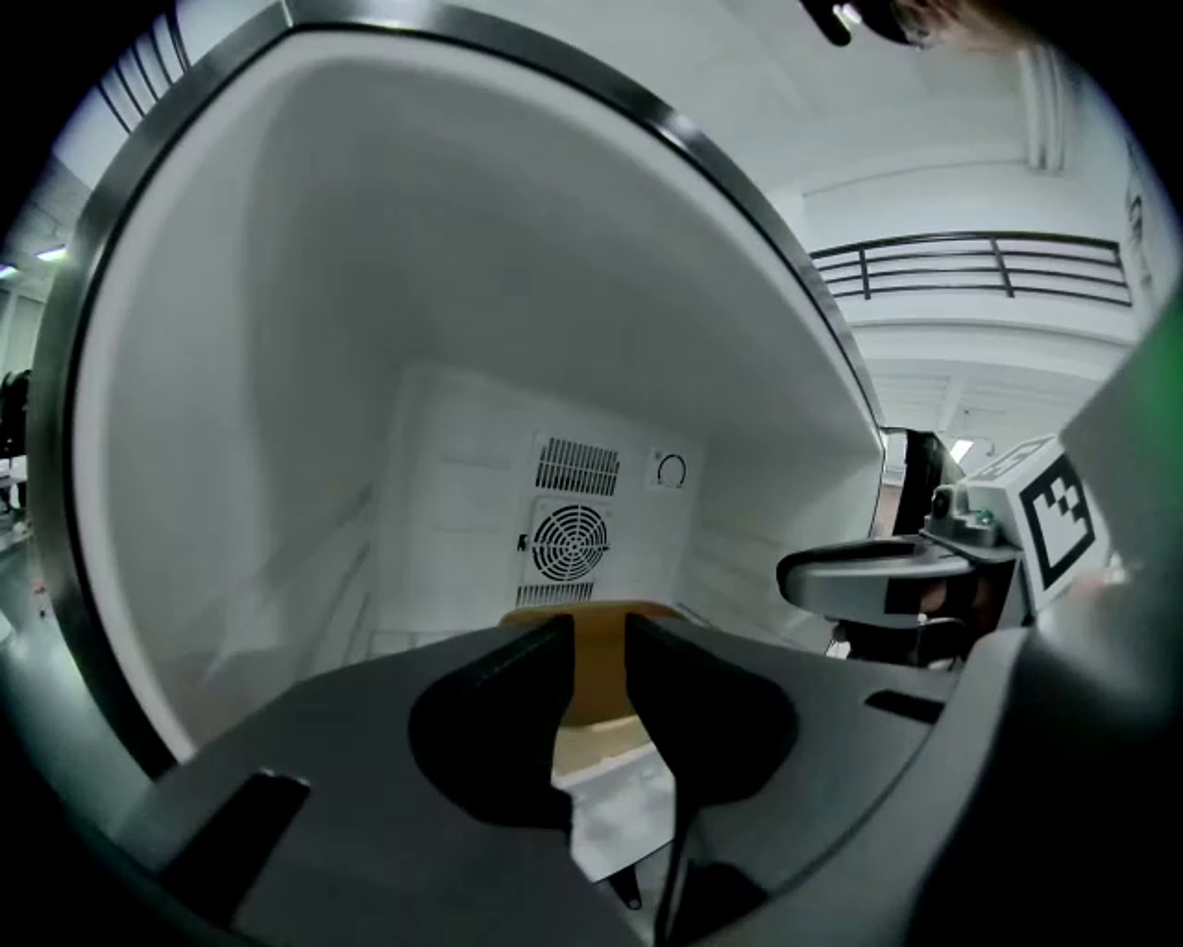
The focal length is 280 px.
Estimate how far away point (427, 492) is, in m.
0.21
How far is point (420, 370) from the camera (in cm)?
18.4
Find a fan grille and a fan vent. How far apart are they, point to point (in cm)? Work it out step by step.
Fan grille: at (573, 537), depth: about 26.5 cm
Fan vent: at (577, 468), depth: about 27.2 cm
Offset in the image plane: about 6.6 cm
Depth offset = 27.2 - 26.5 = 0.7 cm
Straight-line distance = sqrt(offset in the image plane^2 + depth offset^2) = sqrt(6.6^2 + 0.7^2) = 6.6 cm
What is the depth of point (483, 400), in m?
0.22
